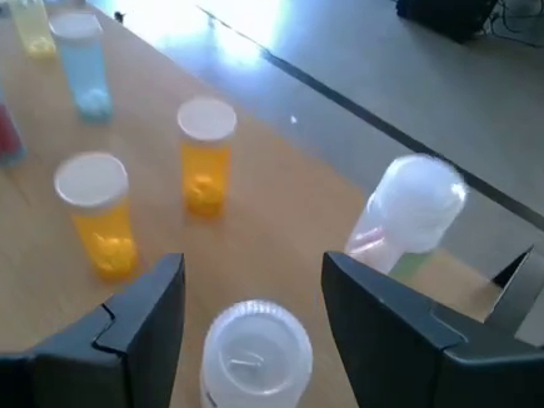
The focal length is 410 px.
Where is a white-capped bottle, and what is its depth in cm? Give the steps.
Pixel: (251, 357)
Endpoints: (203, 361), (312, 361)
Size in pixels = 312 − 203 = 109 px
Actual size ≈ 3.1 cm
Depth = focal length × actual size ÷ size in pixels = 410 × 3.1 ÷ 109 = 11.7 cm
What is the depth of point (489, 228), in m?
1.42
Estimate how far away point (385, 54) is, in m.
2.07
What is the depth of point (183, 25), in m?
2.17
